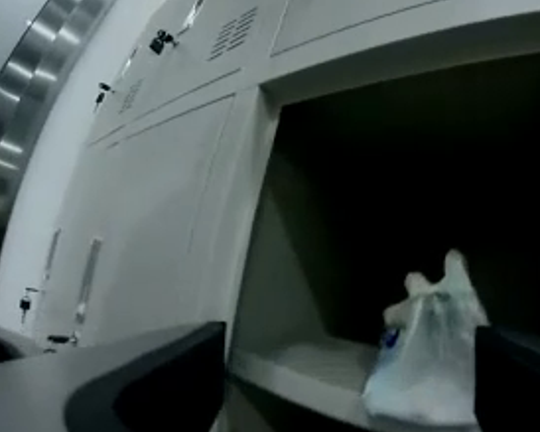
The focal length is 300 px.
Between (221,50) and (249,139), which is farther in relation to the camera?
(221,50)

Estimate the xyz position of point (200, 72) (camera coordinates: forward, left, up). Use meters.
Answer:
(0.335, 0.088, 0.166)

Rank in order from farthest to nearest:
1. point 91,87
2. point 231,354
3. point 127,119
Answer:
point 91,87 → point 127,119 → point 231,354

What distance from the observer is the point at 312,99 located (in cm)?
23.1

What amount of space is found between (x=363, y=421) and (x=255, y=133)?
0.21 m

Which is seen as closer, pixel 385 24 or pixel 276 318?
pixel 385 24

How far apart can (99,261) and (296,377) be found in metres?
0.29

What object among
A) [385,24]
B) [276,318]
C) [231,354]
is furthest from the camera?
[276,318]

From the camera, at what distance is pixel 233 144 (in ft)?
0.77

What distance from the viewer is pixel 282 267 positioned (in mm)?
273

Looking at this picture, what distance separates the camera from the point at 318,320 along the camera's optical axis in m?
0.32

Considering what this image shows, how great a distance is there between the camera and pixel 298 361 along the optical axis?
0.23 metres

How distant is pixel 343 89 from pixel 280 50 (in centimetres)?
7.6

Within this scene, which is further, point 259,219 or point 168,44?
point 168,44

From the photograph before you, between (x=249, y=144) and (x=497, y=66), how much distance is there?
185 millimetres

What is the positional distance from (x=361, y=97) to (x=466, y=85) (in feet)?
0.26

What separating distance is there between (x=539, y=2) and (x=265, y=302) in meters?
0.29

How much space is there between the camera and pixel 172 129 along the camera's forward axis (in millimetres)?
326

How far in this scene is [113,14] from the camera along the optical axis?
70.1 centimetres

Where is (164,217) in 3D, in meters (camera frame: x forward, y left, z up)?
(0.275, 0.095, -0.003)

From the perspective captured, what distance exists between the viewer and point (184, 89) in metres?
0.35

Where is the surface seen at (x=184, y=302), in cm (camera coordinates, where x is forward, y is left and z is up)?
(22.0, 6.3, -6.2)

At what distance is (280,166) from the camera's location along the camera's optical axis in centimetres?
26.9
